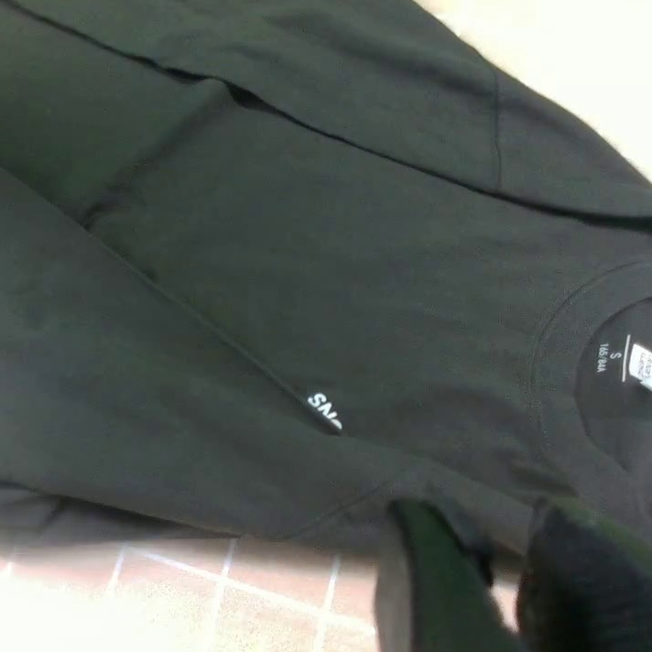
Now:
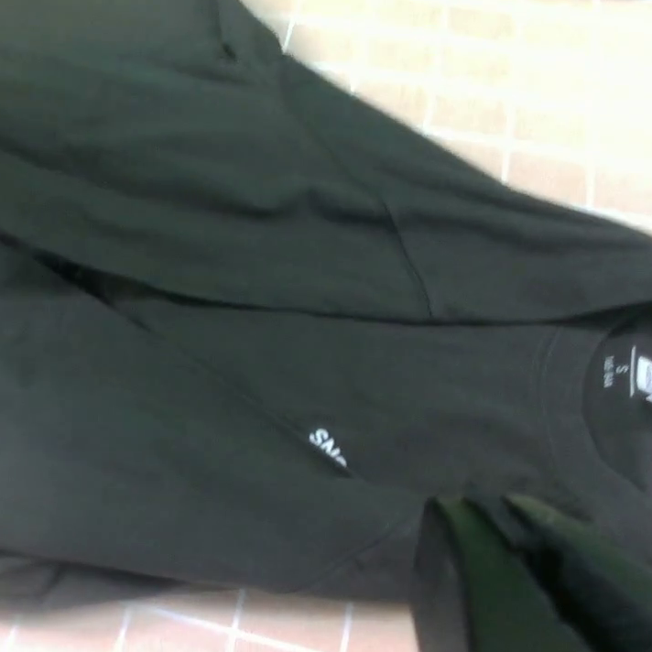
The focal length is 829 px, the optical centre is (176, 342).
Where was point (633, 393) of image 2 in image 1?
[625, 378]
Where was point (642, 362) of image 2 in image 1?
[636, 350]
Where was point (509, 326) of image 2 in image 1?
[510, 304]
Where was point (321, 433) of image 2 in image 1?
[320, 397]
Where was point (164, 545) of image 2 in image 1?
[161, 492]
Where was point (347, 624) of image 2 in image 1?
[333, 578]
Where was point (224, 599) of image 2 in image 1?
[216, 547]
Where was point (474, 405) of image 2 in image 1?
[470, 378]
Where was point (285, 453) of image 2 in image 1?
[283, 411]
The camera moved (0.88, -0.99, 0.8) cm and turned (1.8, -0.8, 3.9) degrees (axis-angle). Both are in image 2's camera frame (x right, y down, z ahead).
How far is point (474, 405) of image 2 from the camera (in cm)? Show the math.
In image 1: (470, 378)
Lens distortion: small
Corrected for the turn = (470, 378) rotated by (-1.8, 0.8, -3.9) degrees = (486, 384)
Shift in y = 384 - 405 = -21 px
Pixels from centre = 384 - 342 = 42 px
Depth = (focal length * move down - pixels from centre * move ahead) / shift = (829 * (-0.99) - 42 * 0.8) / (-21) = (-820.71 - 33.6) / (-21) = -854.31 / (-21) = 40.7 cm
